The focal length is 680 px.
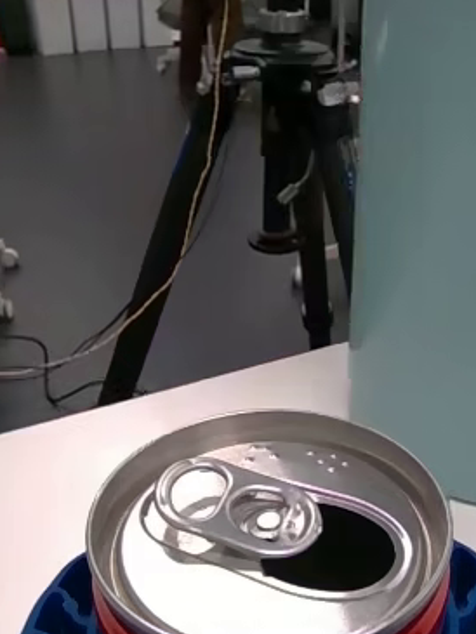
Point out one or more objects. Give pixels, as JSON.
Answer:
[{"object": "can", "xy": [270, 584]}]

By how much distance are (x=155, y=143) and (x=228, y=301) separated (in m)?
1.78

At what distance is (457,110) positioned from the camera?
0.754 ft

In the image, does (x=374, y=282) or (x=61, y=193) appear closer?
(x=374, y=282)

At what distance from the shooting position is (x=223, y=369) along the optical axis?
1902 mm

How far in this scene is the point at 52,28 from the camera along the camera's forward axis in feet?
18.95

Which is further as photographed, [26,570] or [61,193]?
[61,193]

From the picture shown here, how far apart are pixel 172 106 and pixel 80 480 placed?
434.3 centimetres

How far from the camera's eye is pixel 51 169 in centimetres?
338.7

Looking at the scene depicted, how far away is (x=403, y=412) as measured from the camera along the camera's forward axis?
1.019 feet

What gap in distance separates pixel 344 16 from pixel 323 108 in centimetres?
537.6

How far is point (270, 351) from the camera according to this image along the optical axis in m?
1.98

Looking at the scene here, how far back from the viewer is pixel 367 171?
0.29 metres

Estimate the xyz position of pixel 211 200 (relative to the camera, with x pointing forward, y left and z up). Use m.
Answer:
(3.000, 0.114, 0.506)

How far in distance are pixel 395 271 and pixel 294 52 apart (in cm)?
44.4

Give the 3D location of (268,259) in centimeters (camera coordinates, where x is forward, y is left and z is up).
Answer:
(250.7, -11.4, 20.9)

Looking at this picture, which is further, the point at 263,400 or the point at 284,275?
the point at 284,275

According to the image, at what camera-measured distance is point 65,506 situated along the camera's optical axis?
323mm
